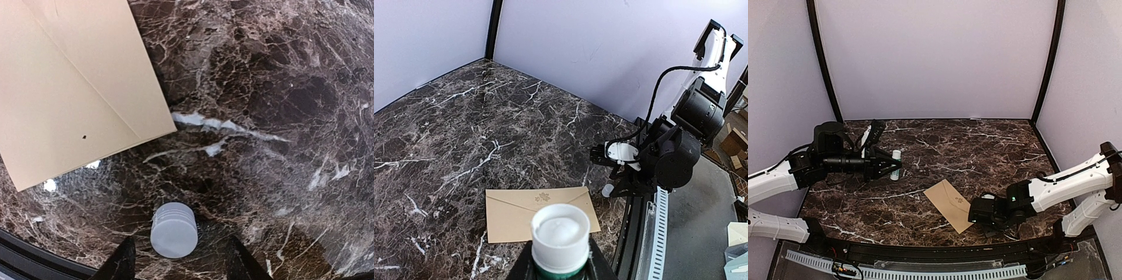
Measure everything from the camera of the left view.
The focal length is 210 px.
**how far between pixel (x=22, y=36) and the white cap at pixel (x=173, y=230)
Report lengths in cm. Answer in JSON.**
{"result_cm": 13.8}

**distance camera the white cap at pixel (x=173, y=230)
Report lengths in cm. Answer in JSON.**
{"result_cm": 9.2}

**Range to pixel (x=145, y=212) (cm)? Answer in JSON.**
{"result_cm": 11.1}

